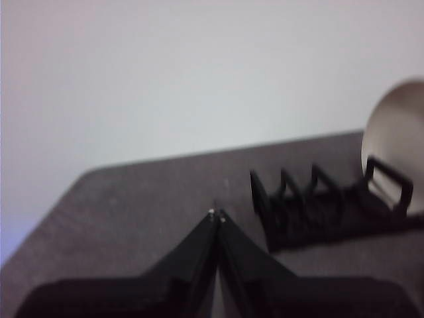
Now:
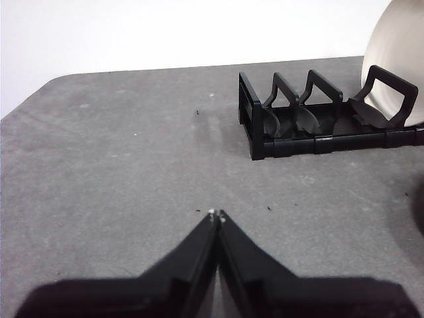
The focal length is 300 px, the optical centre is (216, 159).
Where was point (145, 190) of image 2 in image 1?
hidden
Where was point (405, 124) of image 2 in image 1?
[407, 214]
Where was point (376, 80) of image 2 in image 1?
[375, 168]
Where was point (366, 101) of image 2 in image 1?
[369, 187]
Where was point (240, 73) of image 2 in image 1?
[251, 171]
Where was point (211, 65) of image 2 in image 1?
[224, 149]
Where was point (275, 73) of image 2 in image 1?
[282, 170]
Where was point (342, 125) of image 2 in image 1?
[350, 213]
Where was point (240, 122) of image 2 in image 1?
[255, 213]
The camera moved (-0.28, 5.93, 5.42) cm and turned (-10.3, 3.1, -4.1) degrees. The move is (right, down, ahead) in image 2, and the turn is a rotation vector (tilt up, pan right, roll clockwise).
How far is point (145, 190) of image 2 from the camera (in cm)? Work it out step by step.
Match in image 1: hidden, so can't triangulate
Estimated depth ≈ 34.3 cm
